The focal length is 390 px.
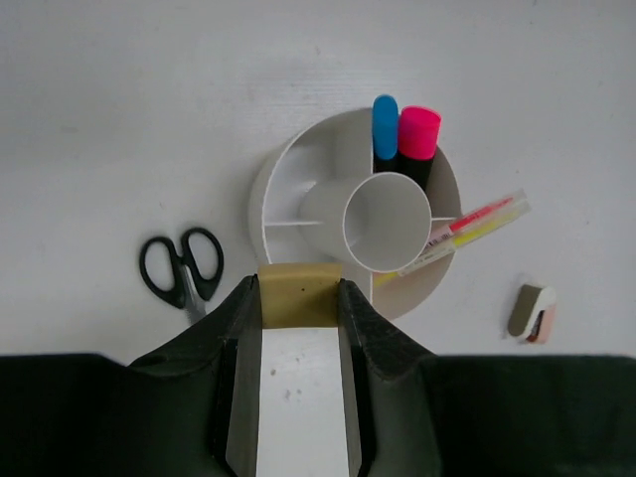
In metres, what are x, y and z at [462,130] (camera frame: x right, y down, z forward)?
(0.141, -0.113, 0.386)

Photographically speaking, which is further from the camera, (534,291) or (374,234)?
(534,291)

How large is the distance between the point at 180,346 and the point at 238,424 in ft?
0.093

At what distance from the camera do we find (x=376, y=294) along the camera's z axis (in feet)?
0.989

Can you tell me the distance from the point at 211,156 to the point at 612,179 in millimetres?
462

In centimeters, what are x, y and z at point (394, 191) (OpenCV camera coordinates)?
(4.7, -3.4, 25.0)

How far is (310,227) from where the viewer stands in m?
0.280

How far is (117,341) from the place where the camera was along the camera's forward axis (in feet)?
1.002

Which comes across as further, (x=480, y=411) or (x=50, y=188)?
(x=50, y=188)

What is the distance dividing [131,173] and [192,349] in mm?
257

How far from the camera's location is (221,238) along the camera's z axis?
0.322m

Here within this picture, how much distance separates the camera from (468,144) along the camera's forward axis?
15.35 inches

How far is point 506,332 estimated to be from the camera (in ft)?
1.417

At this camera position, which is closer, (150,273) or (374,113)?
(374,113)

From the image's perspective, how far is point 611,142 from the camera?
454 mm

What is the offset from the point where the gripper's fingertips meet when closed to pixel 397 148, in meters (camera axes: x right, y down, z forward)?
(0.056, -0.079, 0.106)

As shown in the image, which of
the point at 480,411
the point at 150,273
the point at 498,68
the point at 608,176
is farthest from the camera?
the point at 608,176

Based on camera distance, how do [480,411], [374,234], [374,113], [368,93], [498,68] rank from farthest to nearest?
[498,68], [368,93], [374,234], [374,113], [480,411]

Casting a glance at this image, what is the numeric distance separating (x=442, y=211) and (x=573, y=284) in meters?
0.280

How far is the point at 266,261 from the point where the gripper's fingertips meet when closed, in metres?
0.104

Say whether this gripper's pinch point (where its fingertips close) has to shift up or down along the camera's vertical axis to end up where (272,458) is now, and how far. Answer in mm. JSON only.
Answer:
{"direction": "down", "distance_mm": 27}

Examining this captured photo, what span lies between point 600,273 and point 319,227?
404 millimetres

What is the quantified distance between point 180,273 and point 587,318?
0.473m

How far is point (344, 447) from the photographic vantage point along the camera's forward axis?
3.0cm

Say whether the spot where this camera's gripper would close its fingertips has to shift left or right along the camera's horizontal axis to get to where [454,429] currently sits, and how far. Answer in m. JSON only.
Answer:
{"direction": "right", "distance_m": 0.017}

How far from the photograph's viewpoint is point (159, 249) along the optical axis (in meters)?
0.306

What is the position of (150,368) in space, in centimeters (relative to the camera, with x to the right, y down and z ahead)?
(-1.5, 1.1, 3.4)
